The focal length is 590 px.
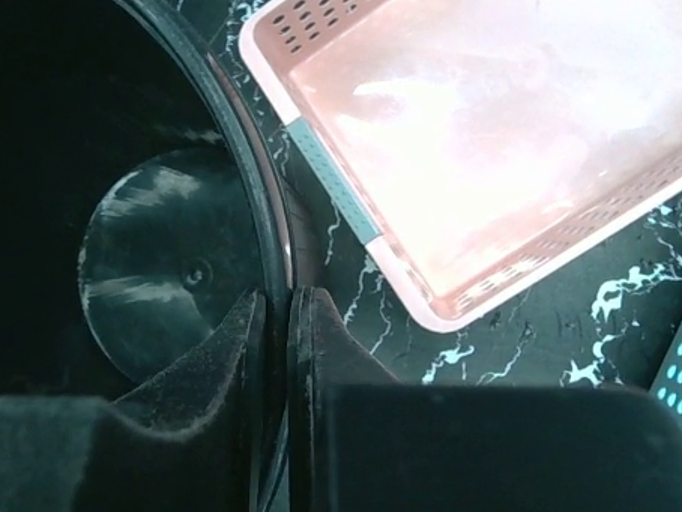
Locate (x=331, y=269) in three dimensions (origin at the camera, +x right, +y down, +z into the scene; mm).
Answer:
(-7, 9, 409)

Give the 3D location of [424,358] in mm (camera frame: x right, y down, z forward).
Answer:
(55, 68, 402)

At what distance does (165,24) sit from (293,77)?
0.28 m

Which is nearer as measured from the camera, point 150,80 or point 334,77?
point 150,80

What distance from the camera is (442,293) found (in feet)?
1.31

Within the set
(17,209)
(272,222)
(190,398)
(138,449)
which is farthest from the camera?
(17,209)

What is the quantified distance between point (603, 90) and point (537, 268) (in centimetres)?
14.9

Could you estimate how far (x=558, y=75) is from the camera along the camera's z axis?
38.6 cm

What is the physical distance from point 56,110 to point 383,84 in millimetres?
235

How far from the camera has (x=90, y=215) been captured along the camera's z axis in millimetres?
263

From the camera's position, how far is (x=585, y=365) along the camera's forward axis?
0.39m

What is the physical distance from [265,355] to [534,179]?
0.999 feet

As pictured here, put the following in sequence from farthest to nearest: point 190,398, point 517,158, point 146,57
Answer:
point 517,158
point 146,57
point 190,398

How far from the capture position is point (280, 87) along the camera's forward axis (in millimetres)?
326

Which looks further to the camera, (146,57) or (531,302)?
(531,302)

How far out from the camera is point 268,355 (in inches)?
5.40

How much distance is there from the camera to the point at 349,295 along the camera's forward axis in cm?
40.8

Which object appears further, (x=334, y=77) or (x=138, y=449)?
(x=334, y=77)

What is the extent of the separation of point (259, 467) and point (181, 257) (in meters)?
0.15

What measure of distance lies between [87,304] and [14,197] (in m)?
0.06

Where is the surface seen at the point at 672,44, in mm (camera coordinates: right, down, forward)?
(211, -135, 378)

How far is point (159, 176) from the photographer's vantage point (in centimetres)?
25.7

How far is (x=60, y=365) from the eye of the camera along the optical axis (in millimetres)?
254
